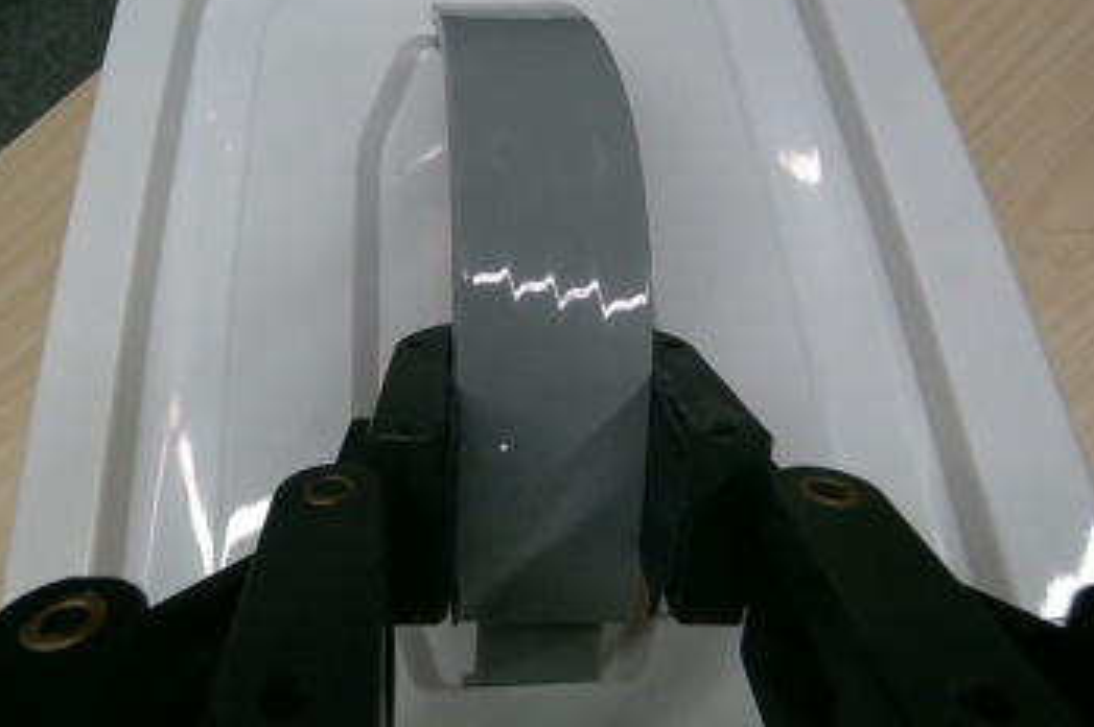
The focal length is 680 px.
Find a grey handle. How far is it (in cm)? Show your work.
Pixel: (543, 289)
Edges: (451, 346), (649, 339)
Size in the image = sqrt((649 - 451)^2 + (346 - 339)^2) = 198 px
Physical size: about 2.6 cm
Depth = focal length * physical size / size in the image = 680 * 2.6 / 198 = 8.9 cm
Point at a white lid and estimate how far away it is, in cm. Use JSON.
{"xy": [205, 289], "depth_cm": 16.7}
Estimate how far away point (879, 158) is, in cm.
16.3
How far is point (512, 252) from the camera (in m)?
0.09
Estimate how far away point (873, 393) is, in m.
0.14
